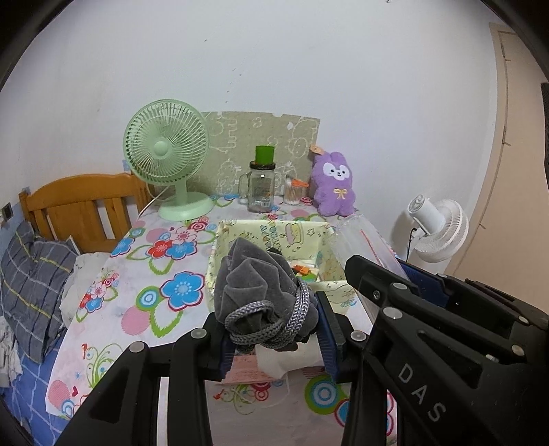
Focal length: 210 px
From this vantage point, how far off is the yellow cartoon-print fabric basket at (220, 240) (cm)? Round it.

Approx. 32 cm

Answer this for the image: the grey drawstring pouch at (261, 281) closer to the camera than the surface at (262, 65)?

Yes

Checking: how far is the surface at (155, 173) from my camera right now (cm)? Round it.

Approx. 42 cm

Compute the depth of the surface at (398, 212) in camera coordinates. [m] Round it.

Approx. 0.84 m

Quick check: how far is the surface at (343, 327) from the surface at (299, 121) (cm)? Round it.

Approx. 67 cm

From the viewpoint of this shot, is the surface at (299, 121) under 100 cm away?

Yes

